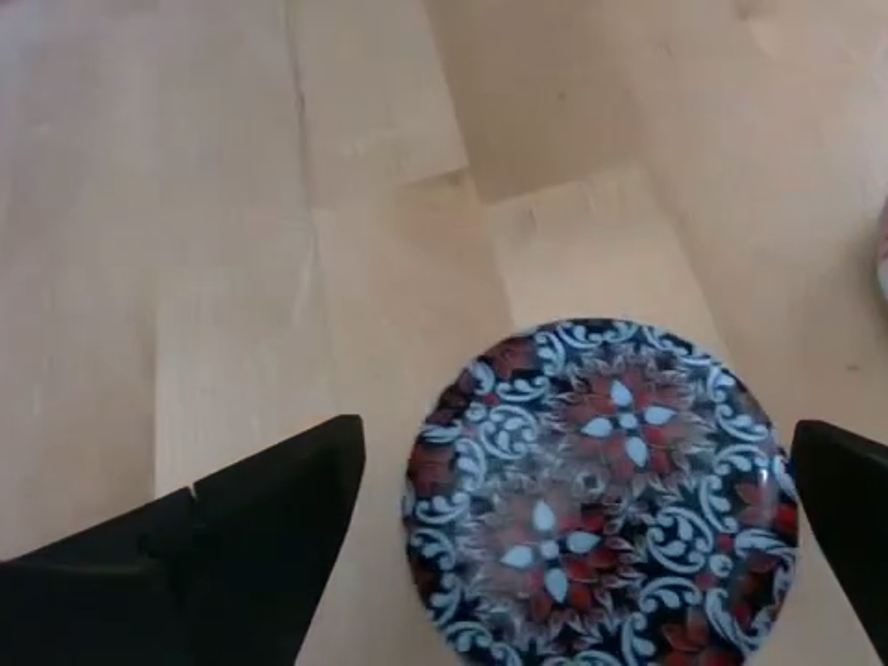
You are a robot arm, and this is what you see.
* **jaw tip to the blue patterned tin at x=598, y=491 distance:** 2cm
